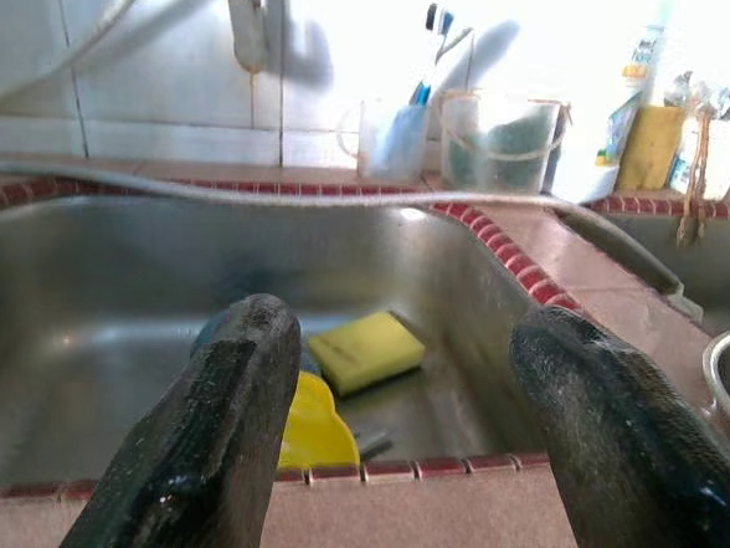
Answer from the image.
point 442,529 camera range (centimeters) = 15.9
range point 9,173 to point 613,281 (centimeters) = 49.0
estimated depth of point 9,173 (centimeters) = 42.9
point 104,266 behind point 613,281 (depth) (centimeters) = 10.8
